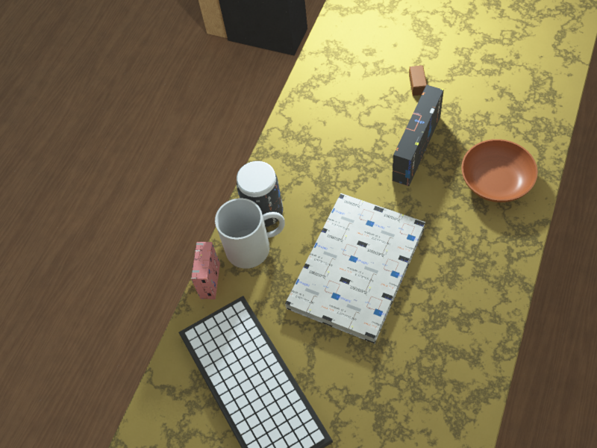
From the lens, the book @ (x=356, y=267) is about 4 ft away.
Measured in 3D, the distance from the book @ (x=356, y=267) to the box @ (x=205, y=270) is 1 ft.
The photo places the jar @ (x=260, y=188) at a depth of 4 ft.
The distance between the lens and the spot at pixel (x=245, y=302) is 4 ft.
Along the camera's viewing axis, the mug @ (x=243, y=224) is 5 ft out.
